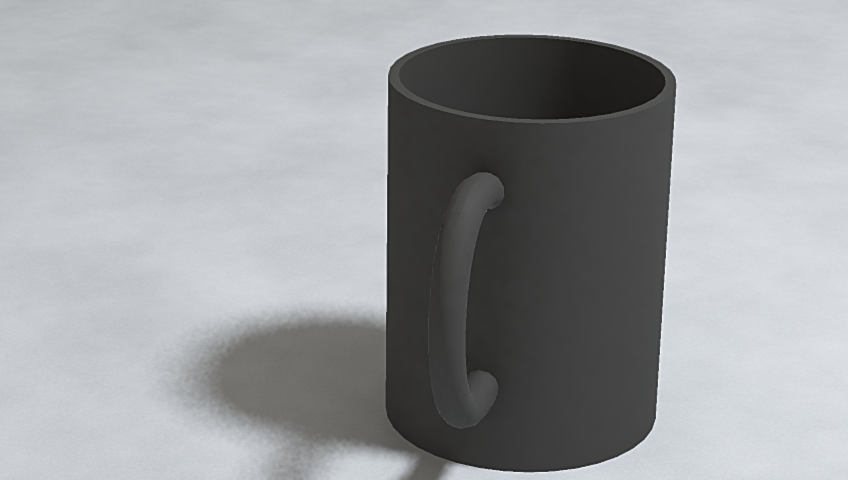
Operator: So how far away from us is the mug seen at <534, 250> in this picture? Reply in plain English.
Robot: Roughly 0.569 metres from the viewpoint.
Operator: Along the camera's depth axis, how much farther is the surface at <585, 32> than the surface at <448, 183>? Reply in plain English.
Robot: Roughly 0.427 metres.
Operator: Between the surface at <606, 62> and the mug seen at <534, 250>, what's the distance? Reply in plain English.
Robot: Approximately 0.080 metres.
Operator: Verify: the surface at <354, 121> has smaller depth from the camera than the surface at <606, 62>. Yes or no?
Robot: no
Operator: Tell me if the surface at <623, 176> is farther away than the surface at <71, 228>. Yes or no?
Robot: no
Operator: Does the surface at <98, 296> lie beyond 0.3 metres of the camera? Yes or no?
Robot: yes
